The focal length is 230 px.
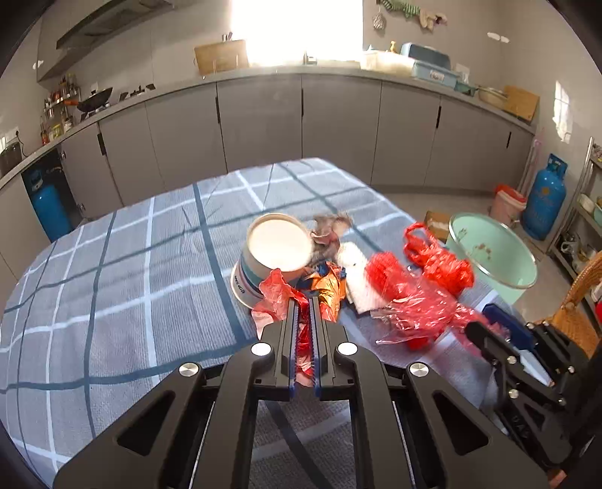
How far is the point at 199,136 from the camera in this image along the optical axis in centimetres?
105.0

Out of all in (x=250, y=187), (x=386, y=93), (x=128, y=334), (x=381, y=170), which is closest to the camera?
(x=128, y=334)

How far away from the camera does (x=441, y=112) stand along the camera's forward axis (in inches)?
40.79

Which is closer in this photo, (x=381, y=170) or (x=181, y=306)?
(x=181, y=306)

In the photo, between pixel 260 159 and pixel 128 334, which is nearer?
pixel 128 334

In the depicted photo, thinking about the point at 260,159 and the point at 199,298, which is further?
the point at 260,159

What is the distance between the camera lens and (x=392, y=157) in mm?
1244

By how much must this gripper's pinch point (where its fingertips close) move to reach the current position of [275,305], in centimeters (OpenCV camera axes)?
(-1.5, -0.1, 0.0)

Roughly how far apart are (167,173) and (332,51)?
138.1 centimetres

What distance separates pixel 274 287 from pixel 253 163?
1.198m

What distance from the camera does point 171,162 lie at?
1111 mm

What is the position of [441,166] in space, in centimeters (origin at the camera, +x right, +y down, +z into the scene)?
(94.0, -54.4, 128.8)

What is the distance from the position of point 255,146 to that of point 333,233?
108.0 centimetres

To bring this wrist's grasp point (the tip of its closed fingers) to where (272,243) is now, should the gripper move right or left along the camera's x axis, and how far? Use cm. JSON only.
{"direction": "left", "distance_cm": 2.0}

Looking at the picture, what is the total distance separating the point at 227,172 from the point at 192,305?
1130 millimetres

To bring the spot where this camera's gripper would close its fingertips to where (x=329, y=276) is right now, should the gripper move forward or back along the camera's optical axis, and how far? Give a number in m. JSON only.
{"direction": "forward", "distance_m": 0.040}

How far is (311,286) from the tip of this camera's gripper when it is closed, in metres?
0.028

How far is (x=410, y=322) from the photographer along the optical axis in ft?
0.479

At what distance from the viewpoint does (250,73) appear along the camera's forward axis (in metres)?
0.863

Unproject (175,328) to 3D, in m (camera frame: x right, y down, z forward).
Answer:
(-0.137, 0.089, 0.215)

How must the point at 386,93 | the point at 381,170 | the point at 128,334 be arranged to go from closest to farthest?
the point at 128,334, the point at 386,93, the point at 381,170

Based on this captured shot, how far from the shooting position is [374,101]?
101.3cm

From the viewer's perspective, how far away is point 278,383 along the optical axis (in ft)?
0.214

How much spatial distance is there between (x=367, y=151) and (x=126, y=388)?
1382 mm

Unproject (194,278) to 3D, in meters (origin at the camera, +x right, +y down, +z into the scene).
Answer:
(-0.135, 0.039, 0.270)

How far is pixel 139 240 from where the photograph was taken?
1.080ft

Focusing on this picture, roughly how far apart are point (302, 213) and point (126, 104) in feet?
4.230
